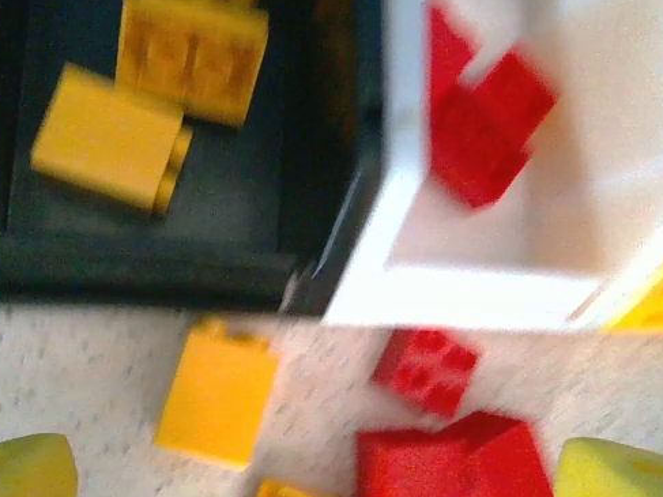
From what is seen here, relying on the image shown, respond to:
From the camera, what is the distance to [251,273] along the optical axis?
167 mm

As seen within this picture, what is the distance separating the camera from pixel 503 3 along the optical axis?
26.8 cm

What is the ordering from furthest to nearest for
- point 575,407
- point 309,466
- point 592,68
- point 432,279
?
point 575,407 → point 592,68 → point 309,466 → point 432,279

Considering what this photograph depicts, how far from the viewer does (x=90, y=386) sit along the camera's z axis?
183 millimetres

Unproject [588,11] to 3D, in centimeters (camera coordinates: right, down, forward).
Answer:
(10.9, -10.0, 23.2)

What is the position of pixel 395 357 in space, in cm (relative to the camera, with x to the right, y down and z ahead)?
(2.5, 4.3, 21.0)

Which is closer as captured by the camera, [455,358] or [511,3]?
[455,358]

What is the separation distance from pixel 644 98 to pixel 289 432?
186 millimetres

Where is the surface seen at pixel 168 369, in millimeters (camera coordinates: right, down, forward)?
(-61, 45, 193)

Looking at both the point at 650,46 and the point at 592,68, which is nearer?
the point at 650,46

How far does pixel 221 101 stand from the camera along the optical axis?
19.2 centimetres

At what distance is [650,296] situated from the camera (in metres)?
0.211

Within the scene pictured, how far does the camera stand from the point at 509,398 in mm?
241

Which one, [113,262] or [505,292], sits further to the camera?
[505,292]

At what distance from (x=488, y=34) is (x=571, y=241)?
108 millimetres

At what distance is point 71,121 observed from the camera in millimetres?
161

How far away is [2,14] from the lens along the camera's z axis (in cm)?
16.2

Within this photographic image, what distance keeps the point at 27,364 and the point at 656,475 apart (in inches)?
7.20

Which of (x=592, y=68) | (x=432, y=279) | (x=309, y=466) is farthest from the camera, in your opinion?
(x=592, y=68)

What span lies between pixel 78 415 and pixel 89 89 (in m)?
0.111

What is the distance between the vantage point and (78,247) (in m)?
0.147

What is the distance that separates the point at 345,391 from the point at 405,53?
0.130m

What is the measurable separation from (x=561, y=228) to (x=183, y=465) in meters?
0.188
